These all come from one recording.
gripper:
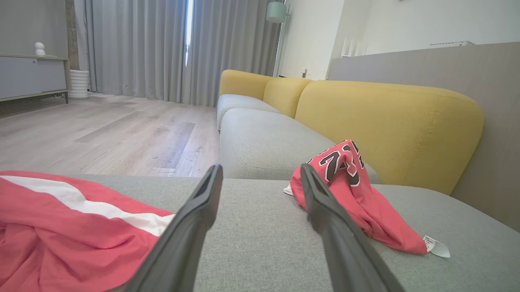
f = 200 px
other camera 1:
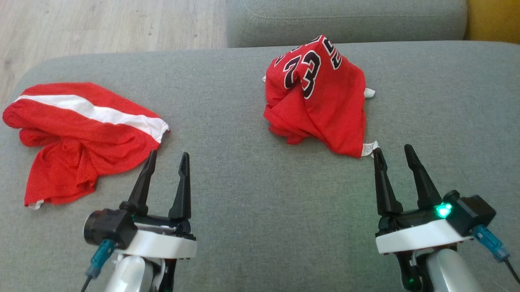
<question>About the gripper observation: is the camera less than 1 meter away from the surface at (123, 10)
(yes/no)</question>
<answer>no</answer>
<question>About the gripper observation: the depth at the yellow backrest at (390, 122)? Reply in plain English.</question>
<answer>Roughly 0.78 meters.</answer>
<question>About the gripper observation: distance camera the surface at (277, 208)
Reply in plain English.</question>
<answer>Somewhere near 0.33 meters.</answer>
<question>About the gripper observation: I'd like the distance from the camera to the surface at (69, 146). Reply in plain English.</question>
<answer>1.23 meters, roughly.</answer>
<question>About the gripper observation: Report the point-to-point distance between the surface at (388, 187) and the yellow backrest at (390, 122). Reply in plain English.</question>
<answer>My estimate is 0.37 meters.</answer>
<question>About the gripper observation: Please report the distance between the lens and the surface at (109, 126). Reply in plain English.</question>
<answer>1.69 meters, roughly.</answer>
